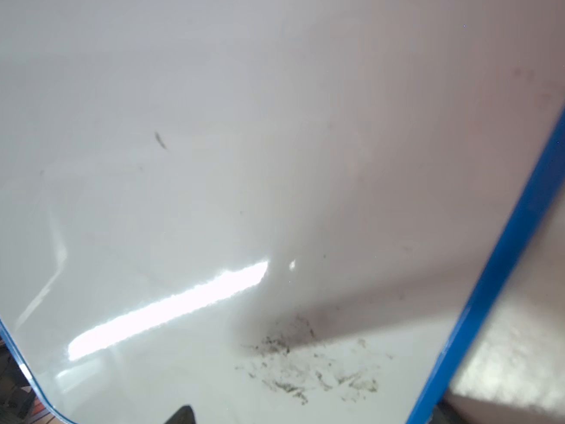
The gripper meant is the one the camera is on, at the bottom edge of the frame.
Query: how should u move the fingers to reach the whiteboard @ (224, 184) (side, height, depth)
Result: Left: 0.027 m, then up: 0.067 m, then forward: 0.021 m
